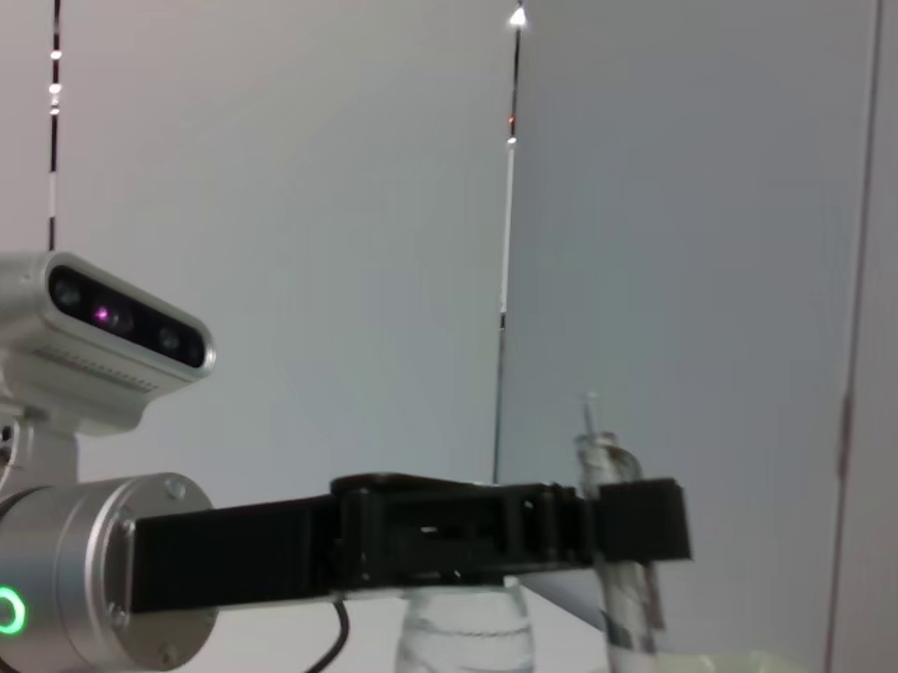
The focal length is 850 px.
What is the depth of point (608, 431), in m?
0.686
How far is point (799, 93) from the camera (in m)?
0.521
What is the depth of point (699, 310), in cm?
59.3
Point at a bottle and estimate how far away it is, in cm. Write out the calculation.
Position in the image: (463, 638)
Edge pixels: (401, 626), (531, 626)
Size in pixels = 531 − 401 = 130 px
Physical size ≈ 5.4 cm
Distance from the camera = focal length × physical size / size in pixels = 850 × 5.4 / 130 = 35.3 cm
